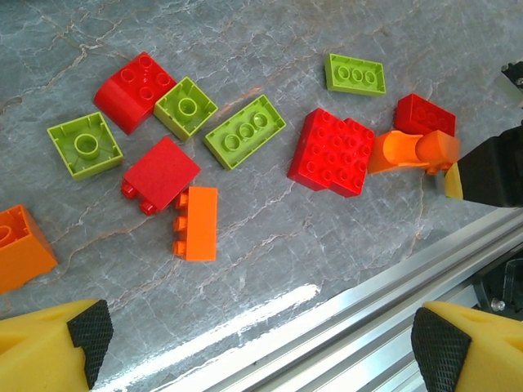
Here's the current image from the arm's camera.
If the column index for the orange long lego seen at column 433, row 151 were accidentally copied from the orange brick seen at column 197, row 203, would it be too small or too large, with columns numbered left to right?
too small
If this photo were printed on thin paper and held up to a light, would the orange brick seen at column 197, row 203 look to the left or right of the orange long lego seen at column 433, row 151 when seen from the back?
right
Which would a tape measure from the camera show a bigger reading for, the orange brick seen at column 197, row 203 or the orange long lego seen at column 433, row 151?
the orange long lego
